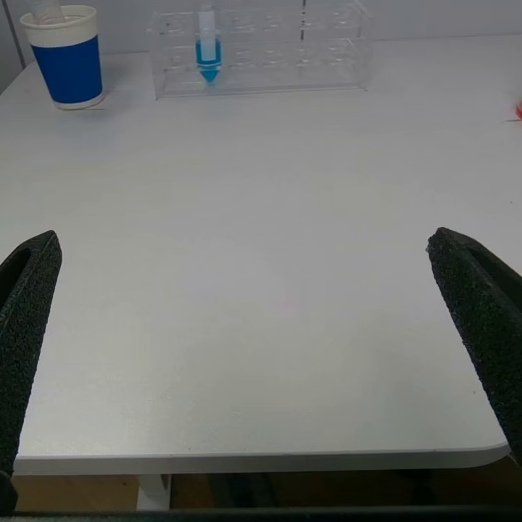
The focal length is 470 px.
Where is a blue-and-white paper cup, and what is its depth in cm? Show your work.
Pixel: (67, 56)
Opposite edges: (34, 56), (98, 50)
Size in the image = √((98 − 34)² + (56 − 50)²) = 64 px
Real size ≈ 6.6 cm
Depth = focal length × real size / size in the image = 470 × 6.6 / 64 = 48.5 cm
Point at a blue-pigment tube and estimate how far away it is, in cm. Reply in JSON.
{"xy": [207, 44], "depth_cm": 51.0}
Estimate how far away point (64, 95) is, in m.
0.51
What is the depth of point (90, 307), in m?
0.29
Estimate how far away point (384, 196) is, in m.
0.36
